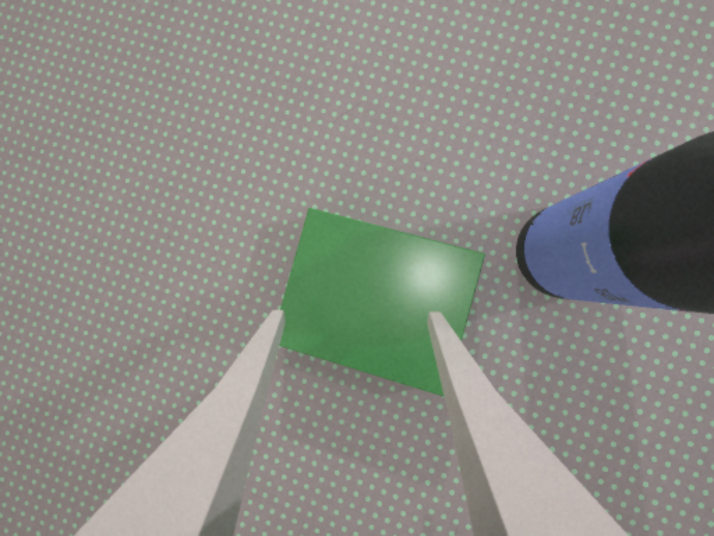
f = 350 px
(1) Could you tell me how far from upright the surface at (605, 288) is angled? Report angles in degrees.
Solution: ~0°.
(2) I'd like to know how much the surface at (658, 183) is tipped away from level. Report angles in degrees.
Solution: ~63°.
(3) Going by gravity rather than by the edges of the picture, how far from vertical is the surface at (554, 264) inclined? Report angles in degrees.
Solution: ~0°.
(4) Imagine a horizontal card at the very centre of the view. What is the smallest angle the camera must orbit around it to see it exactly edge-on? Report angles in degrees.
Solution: ~84°.
